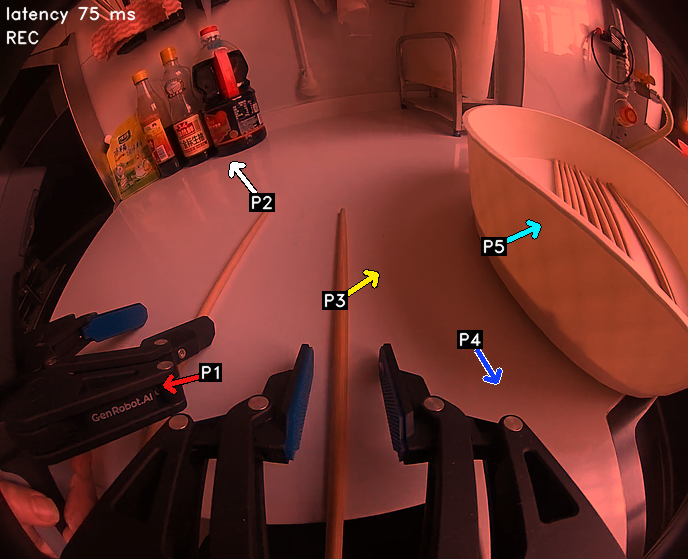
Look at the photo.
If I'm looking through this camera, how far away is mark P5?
Roughly 8.3 cm.

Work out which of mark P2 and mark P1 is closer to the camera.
Mark P1.

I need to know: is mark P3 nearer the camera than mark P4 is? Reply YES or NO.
NO.

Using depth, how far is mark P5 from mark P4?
Roughly 7.5 cm.

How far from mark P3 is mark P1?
Roughly 13.1 cm.

